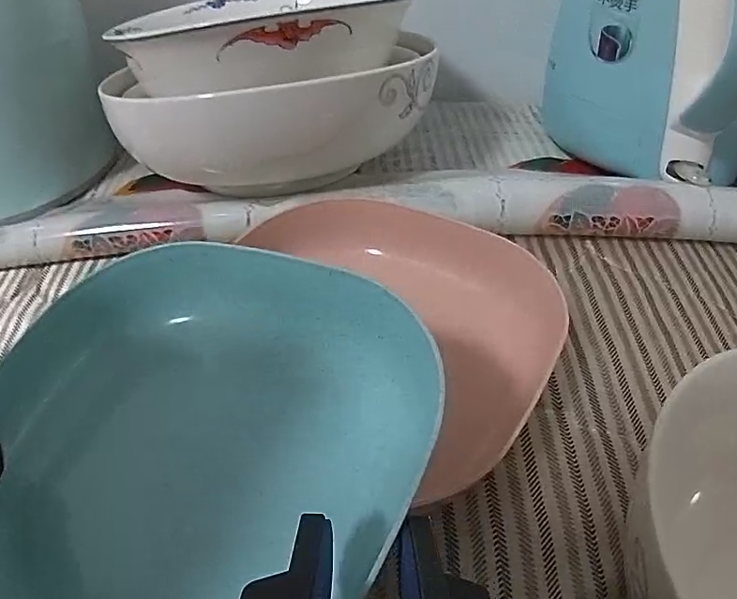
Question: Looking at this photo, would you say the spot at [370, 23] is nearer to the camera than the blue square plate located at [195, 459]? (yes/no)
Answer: no

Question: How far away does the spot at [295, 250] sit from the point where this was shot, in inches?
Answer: roughly 10.4 inches

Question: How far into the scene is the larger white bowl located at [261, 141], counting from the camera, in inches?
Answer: roughly 10.2 inches

